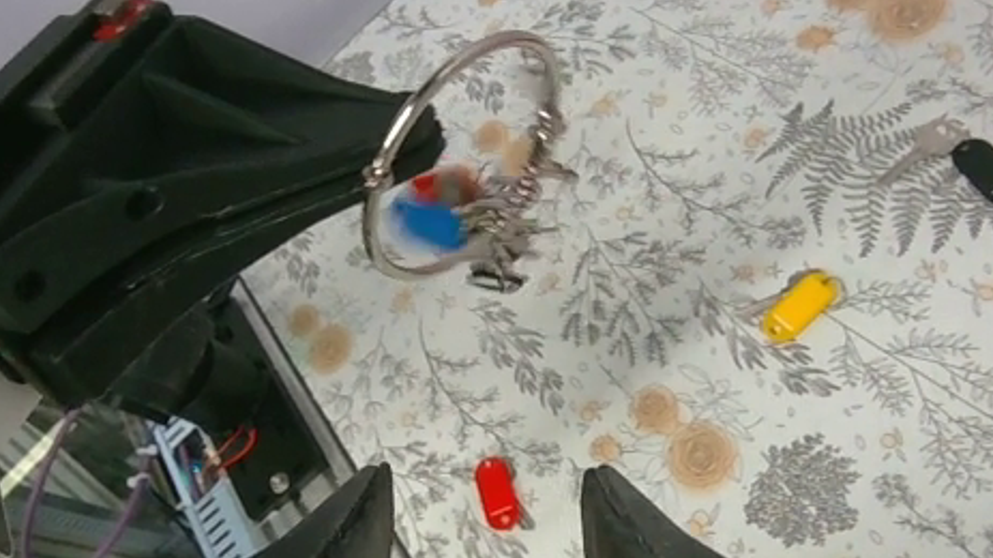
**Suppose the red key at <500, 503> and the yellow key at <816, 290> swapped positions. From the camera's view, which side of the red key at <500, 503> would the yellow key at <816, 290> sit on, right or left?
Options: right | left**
left

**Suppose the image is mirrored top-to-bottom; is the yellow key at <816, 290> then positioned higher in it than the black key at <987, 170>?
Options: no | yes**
yes

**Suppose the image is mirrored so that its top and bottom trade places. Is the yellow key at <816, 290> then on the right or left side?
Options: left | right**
right

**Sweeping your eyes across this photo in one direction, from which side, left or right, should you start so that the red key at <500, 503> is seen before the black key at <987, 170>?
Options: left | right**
left

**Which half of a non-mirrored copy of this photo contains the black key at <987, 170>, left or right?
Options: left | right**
right

